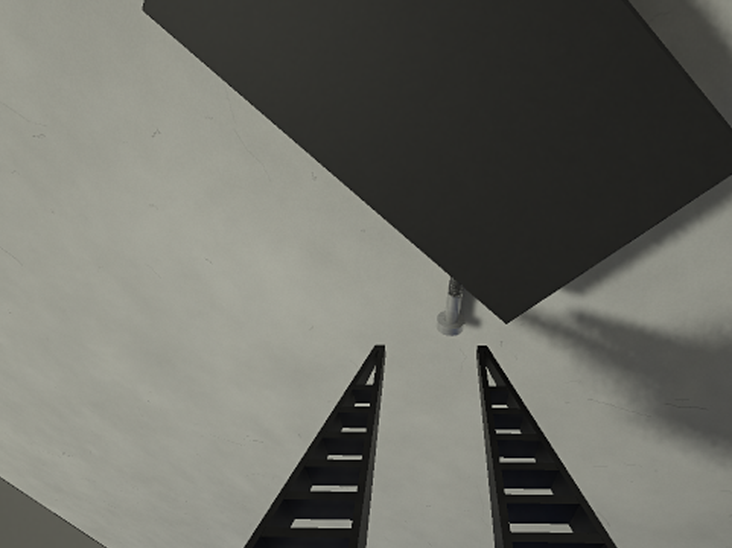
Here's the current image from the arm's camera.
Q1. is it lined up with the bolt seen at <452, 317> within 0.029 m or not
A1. yes

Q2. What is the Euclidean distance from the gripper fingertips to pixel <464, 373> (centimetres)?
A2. Close to 6.6 cm.

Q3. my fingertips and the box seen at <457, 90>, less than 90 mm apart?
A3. yes

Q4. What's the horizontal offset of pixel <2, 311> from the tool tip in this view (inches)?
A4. 10.9 in left.

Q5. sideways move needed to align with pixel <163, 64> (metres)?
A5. 0.093 m left.

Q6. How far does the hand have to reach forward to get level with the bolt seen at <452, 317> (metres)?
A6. About 0.030 m, forward only.

